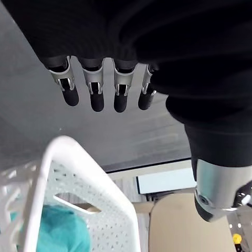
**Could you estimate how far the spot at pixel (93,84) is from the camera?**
The camera sees the spot at pixel (93,84) at a depth of 139 millimeters.

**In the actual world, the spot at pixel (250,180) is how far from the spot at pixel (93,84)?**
The 3D distance between the spot at pixel (250,180) and the spot at pixel (93,84) comes to 130 millimeters.

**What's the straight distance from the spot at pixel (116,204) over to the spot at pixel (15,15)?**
The direct distance between the spot at pixel (116,204) and the spot at pixel (15,15) works out to 225 millimeters.

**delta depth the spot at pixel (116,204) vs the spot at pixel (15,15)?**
Seen from the camera, the spot at pixel (116,204) lies further off than the spot at pixel (15,15) by about 163 millimeters.

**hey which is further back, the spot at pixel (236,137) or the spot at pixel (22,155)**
As for the spot at pixel (236,137) and the spot at pixel (22,155), the farther away is the spot at pixel (22,155).

